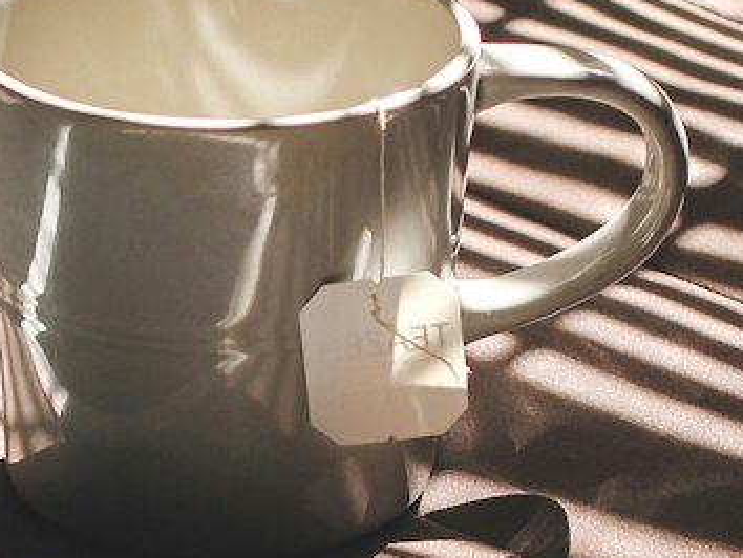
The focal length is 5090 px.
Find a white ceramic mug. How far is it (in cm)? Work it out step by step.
Location: (246, 223)
Endpoints: (7, 412), (586, 47)
Span in the image = √((586 − 7)² + (412 − 47)²) = 684 px
Actual span ≈ 13.3 cm
Depth = focal length × actual span ÷ span in the image = 5090 × 13.3 ÷ 684 = 99.0 cm
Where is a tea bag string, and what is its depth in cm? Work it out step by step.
Location: (383, 242)
Endpoints: (383, 97), (383, 336)
Span in the image = 336 − 97 = 239 px
Actual span ≈ 4.6 cm
Depth = focal length × actual span ÷ span in the image = 5090 × 4.6 ÷ 239 = 98.0 cm
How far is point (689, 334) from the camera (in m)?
1.118
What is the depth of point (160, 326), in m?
0.977
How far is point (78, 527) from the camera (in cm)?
101.6
